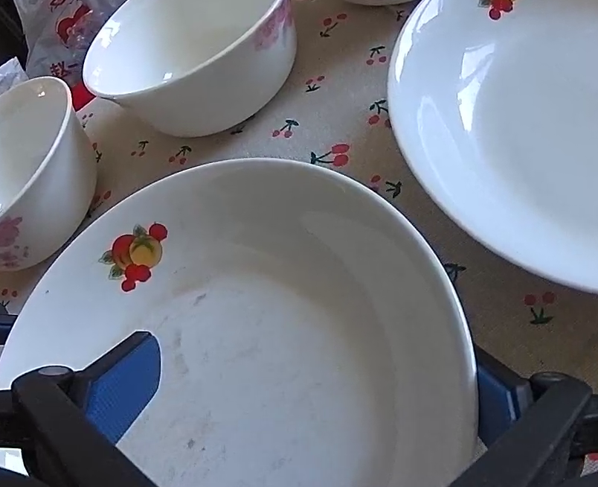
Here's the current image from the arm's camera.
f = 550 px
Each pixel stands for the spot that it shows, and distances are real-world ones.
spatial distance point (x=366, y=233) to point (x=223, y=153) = 12.7 cm
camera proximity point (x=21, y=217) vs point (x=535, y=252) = point (x=535, y=252)
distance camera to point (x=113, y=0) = 109.1 cm
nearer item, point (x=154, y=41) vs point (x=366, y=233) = point (x=366, y=233)
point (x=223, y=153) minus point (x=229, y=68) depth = 4.0 cm
